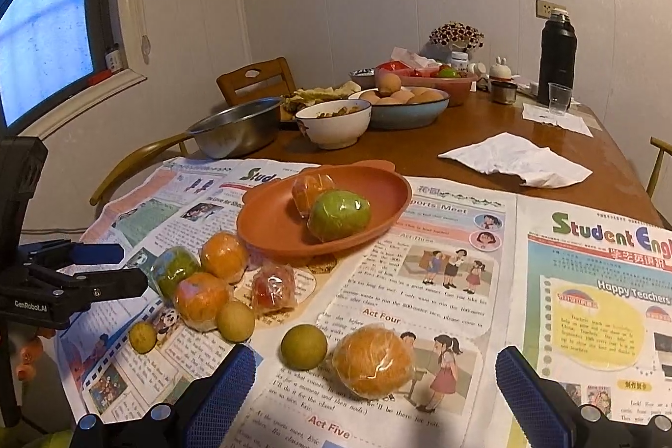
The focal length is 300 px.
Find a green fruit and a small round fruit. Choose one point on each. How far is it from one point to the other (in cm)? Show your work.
Green fruit: pixel (303, 346), depth ≈ 15.8 cm
Small round fruit: pixel (142, 335), depth ≈ 17.0 cm
Gap in the image plane ≈ 13.3 cm
Depth gap = 17.0 - 15.8 = 1.2 cm
Distance = √(gap in the image plane² + depth gap²) = √(13.3² + 1.2²) = 13.4 cm
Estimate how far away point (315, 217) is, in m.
0.230
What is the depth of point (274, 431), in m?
0.139
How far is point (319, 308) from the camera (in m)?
0.203
